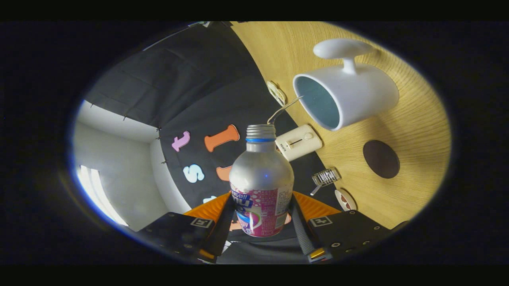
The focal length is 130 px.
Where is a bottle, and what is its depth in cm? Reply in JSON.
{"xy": [262, 178], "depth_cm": 10.0}
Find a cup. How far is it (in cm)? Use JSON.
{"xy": [348, 91], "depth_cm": 7.2}
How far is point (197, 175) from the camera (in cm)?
85.7
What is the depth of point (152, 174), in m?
1.340
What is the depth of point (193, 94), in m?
0.747
